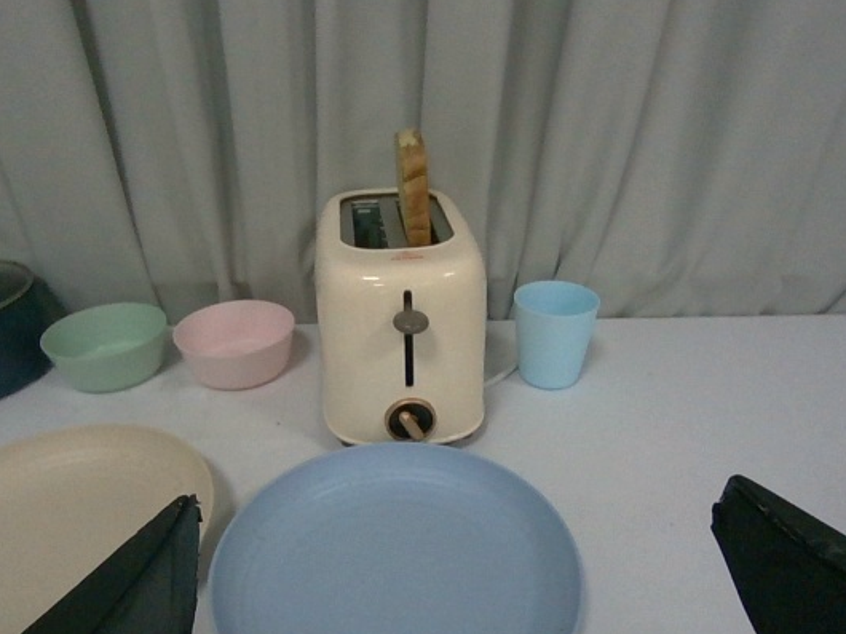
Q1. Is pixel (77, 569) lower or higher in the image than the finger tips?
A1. Lower.

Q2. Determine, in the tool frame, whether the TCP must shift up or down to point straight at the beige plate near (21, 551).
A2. Down.

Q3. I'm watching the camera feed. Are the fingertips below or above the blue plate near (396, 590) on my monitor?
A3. Above.

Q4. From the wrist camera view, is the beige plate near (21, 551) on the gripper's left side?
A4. Yep.

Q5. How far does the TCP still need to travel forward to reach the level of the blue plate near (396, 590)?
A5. 20.0 centimetres.

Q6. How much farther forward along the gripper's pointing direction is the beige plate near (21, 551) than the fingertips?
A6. 23.2 centimetres.

